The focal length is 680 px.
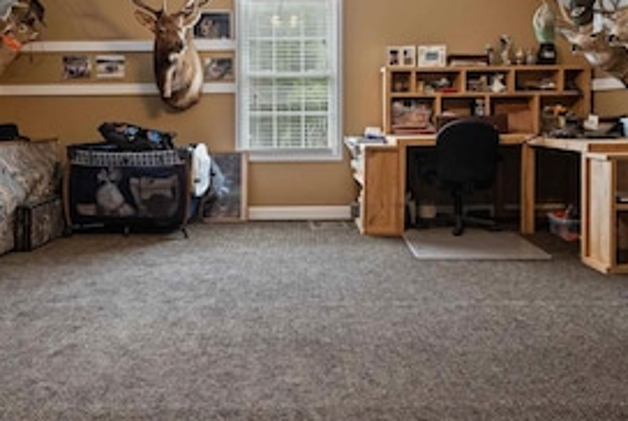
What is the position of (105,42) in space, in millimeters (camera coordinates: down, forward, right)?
(-1677, 6606, -2088)

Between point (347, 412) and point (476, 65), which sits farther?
point (476, 65)

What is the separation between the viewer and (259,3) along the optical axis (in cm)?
664

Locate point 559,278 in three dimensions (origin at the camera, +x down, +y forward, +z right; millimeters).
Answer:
(419, 4469, 1561)

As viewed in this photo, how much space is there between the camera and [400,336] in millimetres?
3292

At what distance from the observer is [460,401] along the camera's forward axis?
256 cm

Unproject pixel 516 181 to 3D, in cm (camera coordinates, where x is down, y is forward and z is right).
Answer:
(-30, 677, 197)

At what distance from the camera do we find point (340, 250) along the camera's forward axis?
536cm

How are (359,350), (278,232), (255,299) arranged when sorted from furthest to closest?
(278,232) → (255,299) → (359,350)

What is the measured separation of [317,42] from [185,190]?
208 centimetres

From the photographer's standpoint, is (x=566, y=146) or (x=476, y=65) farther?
(x=476, y=65)

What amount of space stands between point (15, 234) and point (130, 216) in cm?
95

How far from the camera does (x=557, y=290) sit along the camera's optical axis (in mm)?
4169

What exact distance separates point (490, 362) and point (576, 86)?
4.53m

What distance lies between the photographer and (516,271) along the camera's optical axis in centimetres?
465

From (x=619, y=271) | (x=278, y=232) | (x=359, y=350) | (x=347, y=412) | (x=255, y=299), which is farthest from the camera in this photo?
(x=278, y=232)

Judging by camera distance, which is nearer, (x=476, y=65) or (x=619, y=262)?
(x=619, y=262)

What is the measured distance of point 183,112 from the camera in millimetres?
6739

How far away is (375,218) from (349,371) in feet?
10.7

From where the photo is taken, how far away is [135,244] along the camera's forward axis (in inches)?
221

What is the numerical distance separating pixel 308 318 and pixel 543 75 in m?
4.29

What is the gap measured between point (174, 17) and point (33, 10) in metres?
1.43

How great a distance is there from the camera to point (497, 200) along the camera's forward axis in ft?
22.1
